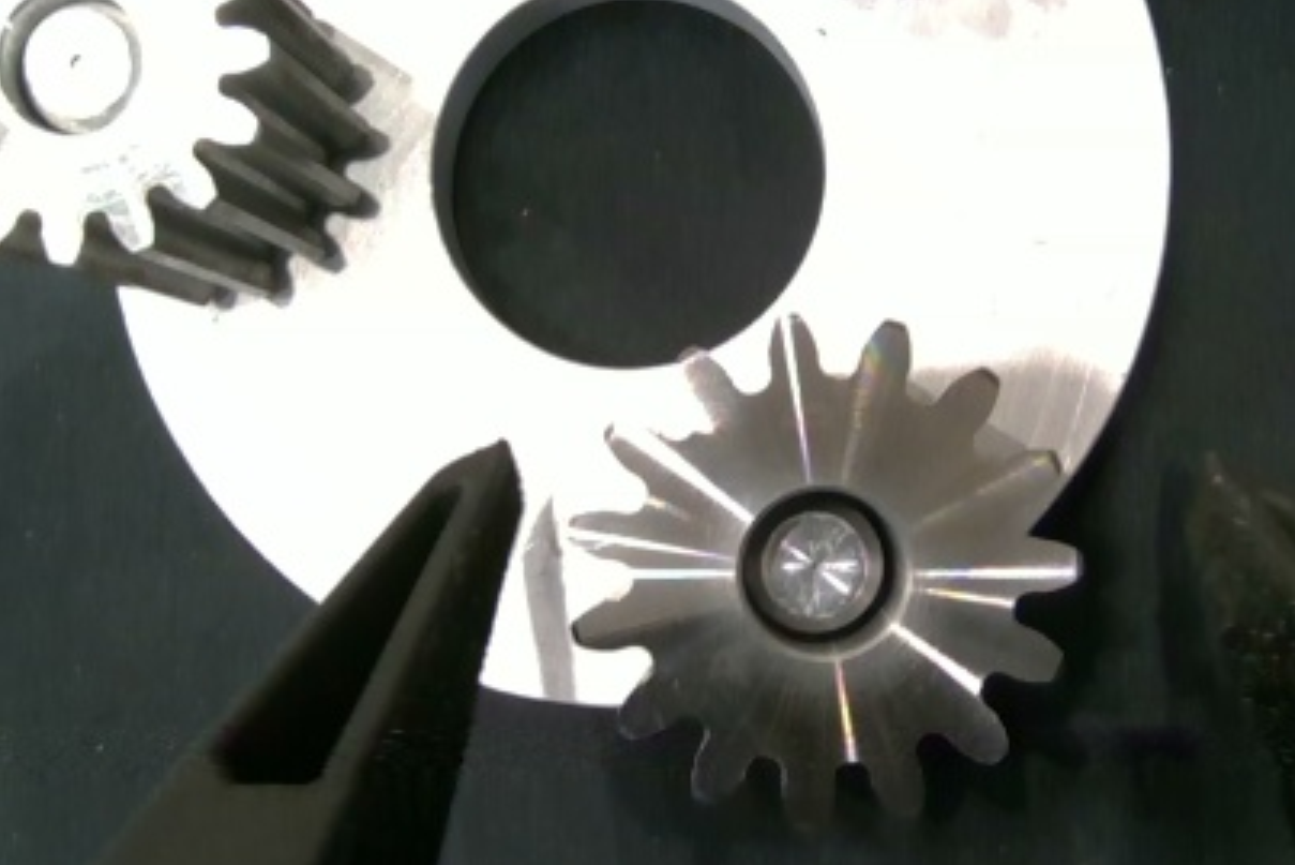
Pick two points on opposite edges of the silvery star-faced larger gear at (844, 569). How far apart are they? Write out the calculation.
True span: about 4.4 cm
Edges: (631, 583), (1073, 554)
Apparent span = sqrt((1073 - 631)^2 + (583 - 554)^2) = 443 px
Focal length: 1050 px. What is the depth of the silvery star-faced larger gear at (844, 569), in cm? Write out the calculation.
Depth = focal length * true span / apparent span = 1050 * 4.4 / 443 = 10.4 cm
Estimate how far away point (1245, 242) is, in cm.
13.9
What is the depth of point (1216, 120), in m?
0.139
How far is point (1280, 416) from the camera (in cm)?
14.0
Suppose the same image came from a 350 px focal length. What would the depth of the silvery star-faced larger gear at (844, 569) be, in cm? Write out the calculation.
Depth = focal length * true span / apparent span = 350 * 4.4 / 443 = 3.5 cm
